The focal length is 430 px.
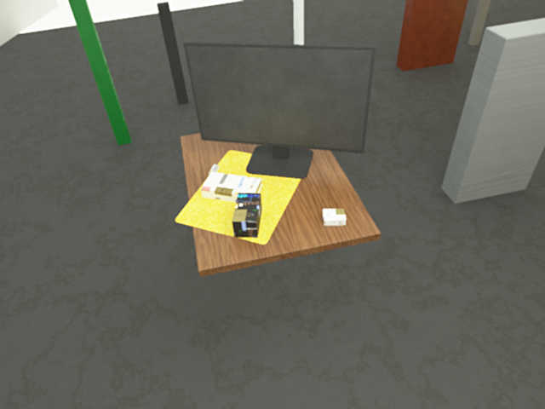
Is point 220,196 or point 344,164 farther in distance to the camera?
point 344,164

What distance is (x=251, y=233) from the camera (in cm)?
124.3

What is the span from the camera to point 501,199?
7.807 feet

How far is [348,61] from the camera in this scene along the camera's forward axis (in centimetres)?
122.6

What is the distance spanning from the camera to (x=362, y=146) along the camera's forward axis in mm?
1402

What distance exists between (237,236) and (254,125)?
0.408 meters

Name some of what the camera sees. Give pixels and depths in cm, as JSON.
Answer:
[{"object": "monitor", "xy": [282, 100], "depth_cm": 135.4}, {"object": "box", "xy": [247, 215], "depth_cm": 123.0}]

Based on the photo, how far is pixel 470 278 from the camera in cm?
199.9

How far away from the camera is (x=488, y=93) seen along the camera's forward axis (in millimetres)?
1939

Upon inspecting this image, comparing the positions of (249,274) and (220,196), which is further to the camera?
(249,274)

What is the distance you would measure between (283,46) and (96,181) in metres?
1.883

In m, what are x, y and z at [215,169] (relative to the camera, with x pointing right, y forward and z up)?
(-0.200, 1.473, 0.120)

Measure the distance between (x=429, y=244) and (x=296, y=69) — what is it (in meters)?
1.284

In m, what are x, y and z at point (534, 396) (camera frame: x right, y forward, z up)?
(0.948, 1.595, -0.697)

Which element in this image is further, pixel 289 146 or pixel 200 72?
pixel 289 146

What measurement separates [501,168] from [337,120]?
134.3 centimetres

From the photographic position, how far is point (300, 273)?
81.11 inches

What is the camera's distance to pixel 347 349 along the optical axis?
175.9 cm
